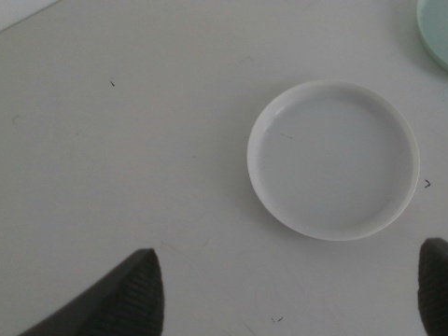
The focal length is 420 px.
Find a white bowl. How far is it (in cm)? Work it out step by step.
Position in the image: (332, 152)
Opposite edges: (247, 161), (418, 161)
Apparent size = 418 − 247 = 171 px
Physical size ≈ 18.3 cm
Distance = focal length × physical size ÷ apparent size = 420 × 18.3 ÷ 171 = 44.9 cm
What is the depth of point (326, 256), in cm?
43.7
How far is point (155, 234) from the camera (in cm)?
44.2
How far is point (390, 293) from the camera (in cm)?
42.3
